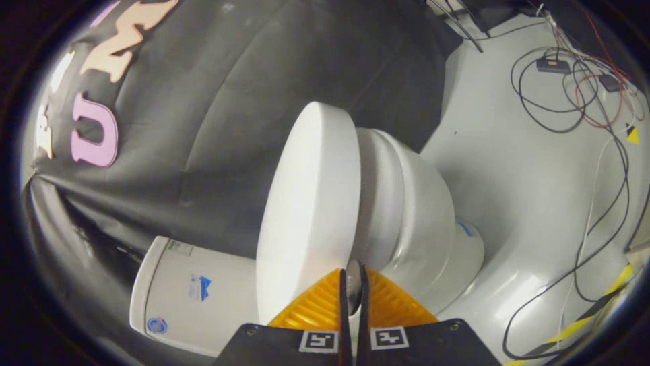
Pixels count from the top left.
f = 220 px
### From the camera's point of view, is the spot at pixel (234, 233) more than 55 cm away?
yes

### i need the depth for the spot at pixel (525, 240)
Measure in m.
Close to 0.282 m.

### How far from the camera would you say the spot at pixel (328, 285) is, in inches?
It's roughly 4.4 in from the lens.

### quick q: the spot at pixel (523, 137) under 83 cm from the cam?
yes

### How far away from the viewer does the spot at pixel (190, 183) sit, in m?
Maybe 0.670 m.

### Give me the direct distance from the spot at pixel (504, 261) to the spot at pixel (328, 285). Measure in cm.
About 42.1 cm, straight-line.

